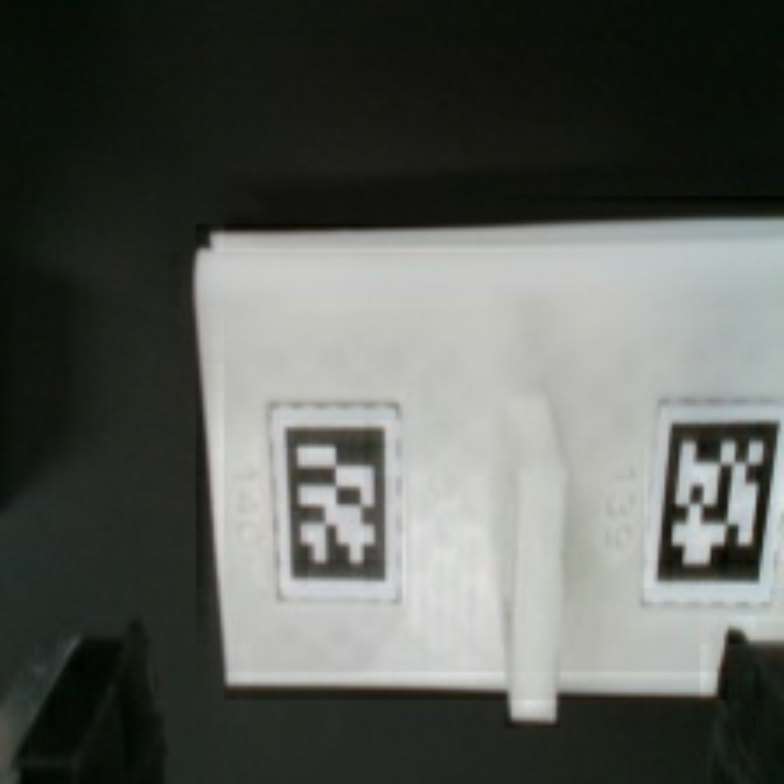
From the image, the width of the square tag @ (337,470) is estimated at 2.5 cm.
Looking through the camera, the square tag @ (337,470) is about 11.0 cm away.
